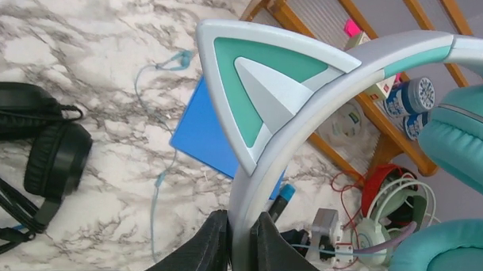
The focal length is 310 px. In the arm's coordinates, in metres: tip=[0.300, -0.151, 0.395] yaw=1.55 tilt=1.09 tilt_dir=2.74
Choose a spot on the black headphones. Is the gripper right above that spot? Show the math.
Black headphones: pixel (30, 112)
Spot straight below the gripper: (101, 210)
Error right in the picture ≈ -0.091 m
Error up in the picture ≈ 0.108 m
Picture right, in the arm's axes = (cos(yaw), sin(yaw)) = (cos(1.55), sin(1.55)) = (0.021, 1.000)
Picture up, in the arm's axes = (-sin(yaw), cos(yaw)) = (-1.000, 0.021)
Move = error right × picture right + error up × picture up = -0.091 × (0.021, 1.000) + 0.108 × (-1.000, 0.021) = (-0.110, -0.089) m
Goal = tip + move = (0.300, -0.151) + (-0.110, -0.089) = (0.190, -0.240) m
Distance to move = √((-0.110)² + (-0.089)²) = 0.141 m
Lined up (within 0.02 m)? 0.141 ≥ 0.02, so no
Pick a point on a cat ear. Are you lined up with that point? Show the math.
Cat ear: pixel (263, 70)
Spot straight below the gripper: (101, 210)
Error right in the picture ≈ -0.022 m (as if seen from straight overhead; perspective puts the point's pixel right of the landing spot)
Error up in the picture ≈ 0.051 m
Picture right, in the arm's axes = (cos(yaw), sin(yaw)) = (cos(1.55), sin(1.55)) = (0.021, 1.000)
Picture up, in the arm's axes = (-sin(yaw), cos(yaw)) = (-1.000, 0.021)
Move = error right × picture right + error up × picture up = -0.022 × (0.021, 1.000) + 0.051 × (-1.000, 0.021) = (-0.051, -0.021) m
Goal = tip + move = (0.300, -0.151) + (-0.051, -0.021) = (0.249, -0.172) m
Distance to move = √((-0.051)² + (-0.021)²) = 0.055 m
Lined up (within 0.02 m)? 0.055 ≥ 0.02, so no
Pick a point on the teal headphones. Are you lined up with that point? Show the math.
Teal headphones: pixel (277, 81)
Spot straight below the gripper: (101, 210)
Error right in the picture ≈ -0.017 m (as if seen from straight overhead; perspective puts the point's pixel right of the landing spot)
Error up in the picture ≈ 0.048 m
Picture right, in the arm's axes = (cos(yaw), sin(yaw)) = (cos(1.55), sin(1.55)) = (0.021, 1.000)
Picture up, in the arm's axes = (-sin(yaw), cos(yaw)) = (-1.000, 0.021)
Move = error right × picture right + error up × picture up = -0.017 × (0.021, 1.000) + 0.048 × (-1.000, 0.021) = (-0.048, -0.016) m
Goal = tip + move = (0.300, -0.151) + (-0.048, -0.016) = (0.252, -0.167) m
Distance to move = √((-0.048)² + (-0.016)²) = 0.051 m
Lined up (within 0.02 m)? 0.051 ≥ 0.02, so no
